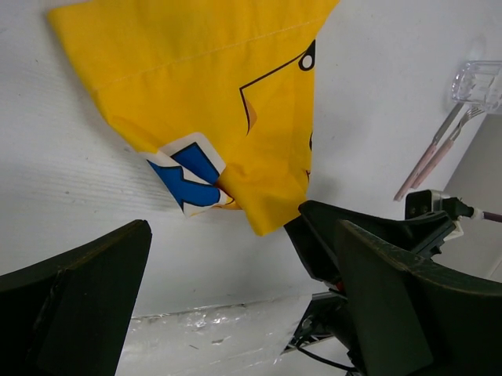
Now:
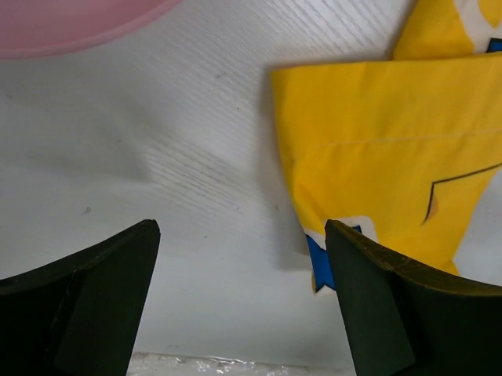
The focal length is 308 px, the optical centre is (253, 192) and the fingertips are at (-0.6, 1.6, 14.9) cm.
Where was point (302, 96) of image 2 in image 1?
[84, 33]
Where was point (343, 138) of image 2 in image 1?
[144, 65]
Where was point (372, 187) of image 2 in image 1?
[190, 105]
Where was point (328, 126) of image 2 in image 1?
[124, 57]
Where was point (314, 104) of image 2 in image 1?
[100, 39]
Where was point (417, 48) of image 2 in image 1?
out of view
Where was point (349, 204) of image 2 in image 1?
[178, 126]
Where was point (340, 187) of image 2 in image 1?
[163, 112]
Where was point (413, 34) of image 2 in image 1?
out of view
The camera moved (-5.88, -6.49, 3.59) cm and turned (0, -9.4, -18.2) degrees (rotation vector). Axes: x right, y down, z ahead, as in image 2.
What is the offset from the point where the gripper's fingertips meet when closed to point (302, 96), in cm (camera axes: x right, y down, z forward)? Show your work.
In image 1: (84, 33)
Lens distortion: small
Corrected for the turn = (84, 33) rotated by (0, 9.4, 18.2) degrees = (197, 8)
Disparity in x = 197 - 302 = -105 px
Pixels from centre = 197 - 253 = -56 px
Depth = (focal length * move right - pixels from centre * move ahead) / disparity = (308 * (-5.88) - (-56) * 3.59) / (-105) = (-1811.04 - (-201.04)) / (-105) = -1610 / (-105) = 15.3 cm
Right of the camera = (x - centre x) * depth / focal length = (302 - 253) * 15.3 / 308 = 2.4 cm
Down from the camera = (y - centre y) * depth / focal length = (96 - 192) * 15.3 / 308 = -4.8 cm
From the fingertips = (right, down, depth) - fingertips = (2.4, -4.8, 15.3) - (-0.6, 1.6, 14.9) = (3.0, -6.4, 0.4) cm
Between the fingers? no
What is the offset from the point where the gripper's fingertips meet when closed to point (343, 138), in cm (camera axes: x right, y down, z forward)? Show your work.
In image 1: (144, 65)
Lens distortion: small
Corrected for the turn = (144, 65) rotated by (0, 9.4, 18.2) degrees = (240, 50)
Disparity in x = 240 - 343 = -103 px
Pixels from centre = 240 - 253 = -13 px
Depth = (focal length * move right - pixels from centre * move ahead) / disparity = (308 * (-5.88) - (-13) * 3.59) / (-103) = (-1811.04 - (-46.67)) / (-103) = -1764.37 / (-103) = 17.1 cm
Right of the camera = (x - centre x) * depth / focal length = (343 - 253) * 17.1 / 308 = 5.0 cm
Down from the camera = (y - centre y) * depth / focal length = (138 - 192) * 17.1 / 308 = -3.0 cm
From the fingertips = (right, down, depth) - fingertips = (5.0, -3.0, 17.1) - (-0.6, 1.6, 14.9) = (5.6, -4.6, 2.2) cm
Between the fingers? no
